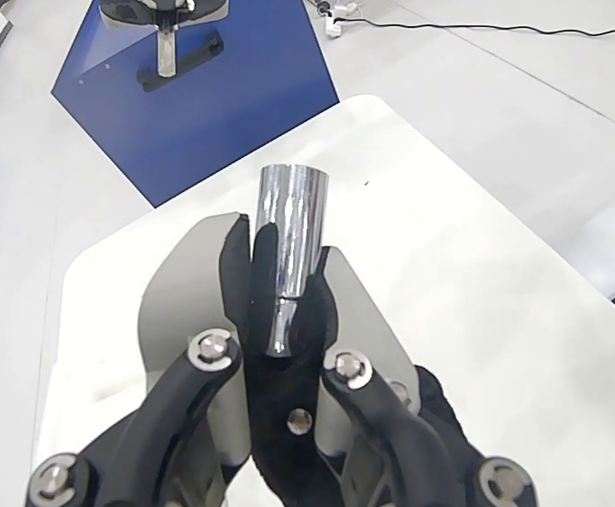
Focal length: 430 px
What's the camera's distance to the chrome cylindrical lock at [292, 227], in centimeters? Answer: 11.0 centimeters, roughly.
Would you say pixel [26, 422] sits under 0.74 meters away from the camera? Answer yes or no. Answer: No.
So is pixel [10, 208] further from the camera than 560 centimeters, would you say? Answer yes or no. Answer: No.
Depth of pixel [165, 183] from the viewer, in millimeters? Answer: It's about 793 millimeters away.
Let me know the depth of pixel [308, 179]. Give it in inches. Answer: I'd estimate 4.6 inches.
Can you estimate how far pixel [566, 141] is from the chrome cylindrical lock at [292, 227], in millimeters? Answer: Around 1460 millimeters, point to point.
